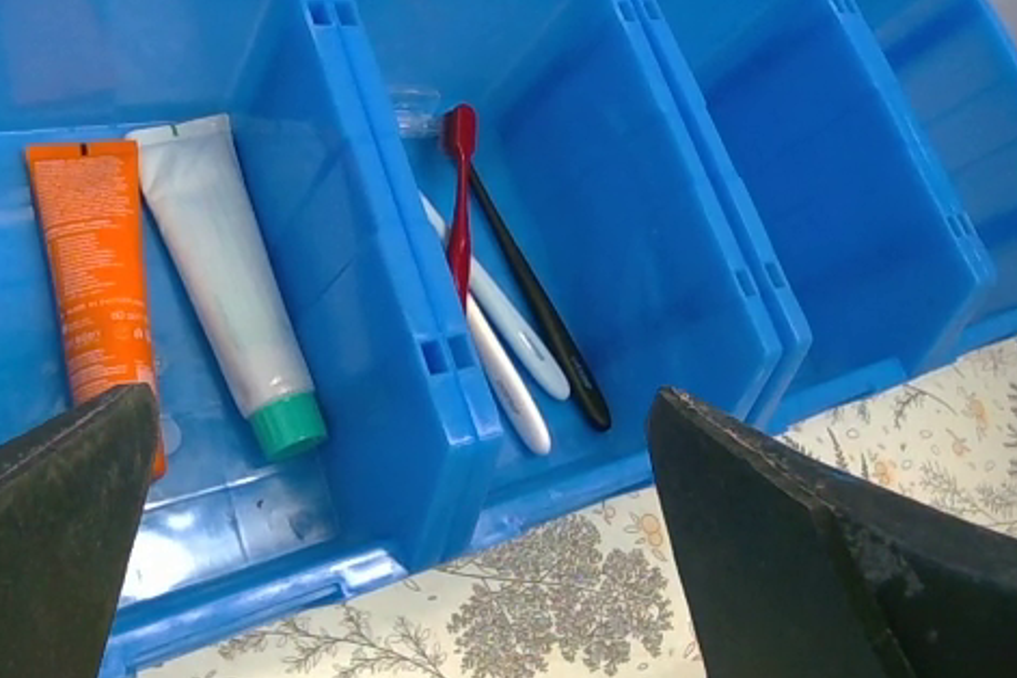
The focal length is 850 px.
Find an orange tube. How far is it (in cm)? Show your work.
Position in the image: (85, 180)
Endpoints: (53, 274), (143, 267)
Span in the image = sqrt((143 - 53)^2 + (274 - 267)^2) = 90 px
Actual span ≈ 3.4 cm
Distance from the camera = focal length * actual span / span in the image = 850 * 3.4 / 90 = 32.1 cm
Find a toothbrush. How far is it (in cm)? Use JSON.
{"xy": [517, 331], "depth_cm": 41.6}
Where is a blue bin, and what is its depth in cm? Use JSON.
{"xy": [525, 33], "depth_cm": 40.8}
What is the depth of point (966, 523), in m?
0.085
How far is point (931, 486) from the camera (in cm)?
51.8
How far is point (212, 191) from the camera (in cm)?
37.1
